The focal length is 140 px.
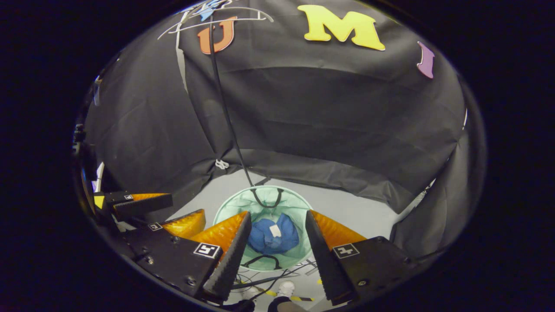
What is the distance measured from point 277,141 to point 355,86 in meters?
0.476

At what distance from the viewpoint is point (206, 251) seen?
6.2 cm

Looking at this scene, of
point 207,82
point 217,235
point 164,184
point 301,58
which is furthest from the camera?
point 164,184

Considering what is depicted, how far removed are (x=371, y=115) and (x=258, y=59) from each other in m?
0.546

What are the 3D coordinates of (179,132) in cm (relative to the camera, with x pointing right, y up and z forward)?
(-65.6, 20.4, 73.7)

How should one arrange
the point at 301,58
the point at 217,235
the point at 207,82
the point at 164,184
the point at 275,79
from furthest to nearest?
the point at 164,184 → the point at 207,82 → the point at 275,79 → the point at 301,58 → the point at 217,235

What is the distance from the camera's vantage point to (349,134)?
0.566 m

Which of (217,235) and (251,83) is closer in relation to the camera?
(217,235)

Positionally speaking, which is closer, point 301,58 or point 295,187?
point 301,58

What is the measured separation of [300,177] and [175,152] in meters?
0.841

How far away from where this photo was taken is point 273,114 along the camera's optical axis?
0.601m

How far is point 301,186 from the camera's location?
79.4 centimetres

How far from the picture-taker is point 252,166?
842 millimetres

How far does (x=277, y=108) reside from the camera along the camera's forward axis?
57.6 centimetres

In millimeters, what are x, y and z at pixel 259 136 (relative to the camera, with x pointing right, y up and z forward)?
(-98, 135, 713)

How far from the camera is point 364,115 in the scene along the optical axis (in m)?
0.480

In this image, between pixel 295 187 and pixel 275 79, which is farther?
pixel 295 187

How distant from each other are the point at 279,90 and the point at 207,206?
3.259ft

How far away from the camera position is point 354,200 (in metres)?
0.683

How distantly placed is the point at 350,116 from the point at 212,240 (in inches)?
24.43

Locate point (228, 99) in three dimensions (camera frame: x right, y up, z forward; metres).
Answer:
(-0.245, 0.335, 0.594)

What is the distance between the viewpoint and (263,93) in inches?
21.16

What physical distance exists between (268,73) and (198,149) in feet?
2.524
